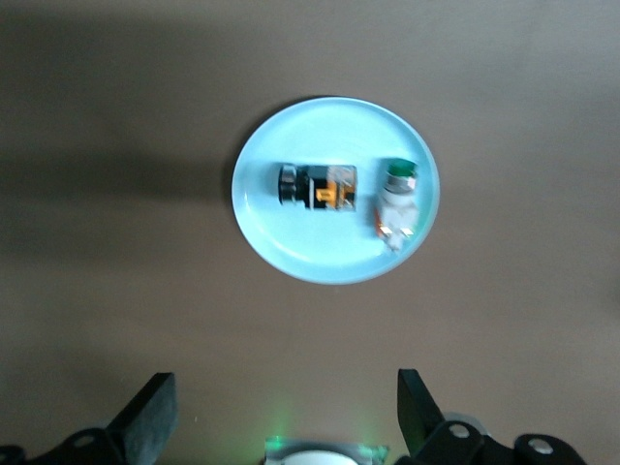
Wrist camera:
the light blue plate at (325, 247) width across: 184 mm
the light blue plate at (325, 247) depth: 385 mm
